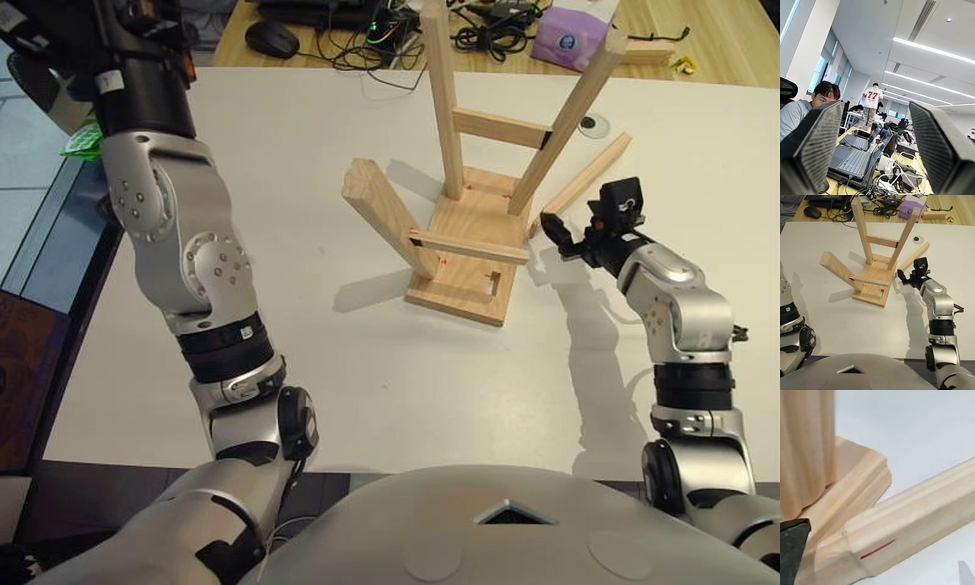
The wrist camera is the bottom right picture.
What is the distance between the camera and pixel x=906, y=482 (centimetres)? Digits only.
17.4

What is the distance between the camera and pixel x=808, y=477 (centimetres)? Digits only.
12.4

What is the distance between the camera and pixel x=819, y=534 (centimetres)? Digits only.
12.8

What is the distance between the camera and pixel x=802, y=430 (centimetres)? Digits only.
10.7

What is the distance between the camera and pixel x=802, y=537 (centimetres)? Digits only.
9.3

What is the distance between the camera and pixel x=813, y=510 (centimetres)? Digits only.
13.6

